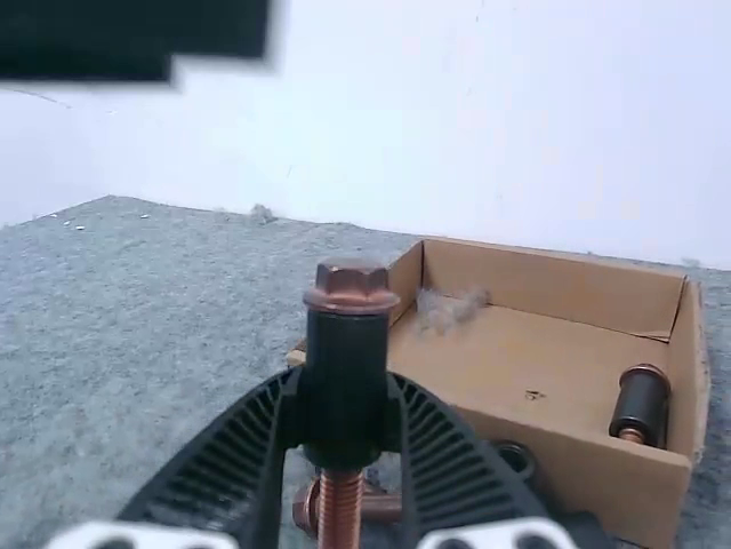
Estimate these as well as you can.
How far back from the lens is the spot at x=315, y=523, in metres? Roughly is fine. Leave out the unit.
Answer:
0.18
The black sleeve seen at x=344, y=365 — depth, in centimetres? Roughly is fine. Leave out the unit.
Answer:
11
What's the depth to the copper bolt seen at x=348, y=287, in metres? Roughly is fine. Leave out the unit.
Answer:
0.10
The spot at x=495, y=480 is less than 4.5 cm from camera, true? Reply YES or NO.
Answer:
NO
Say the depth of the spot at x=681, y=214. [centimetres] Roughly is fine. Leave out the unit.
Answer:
38
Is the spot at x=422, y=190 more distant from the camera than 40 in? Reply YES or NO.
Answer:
NO
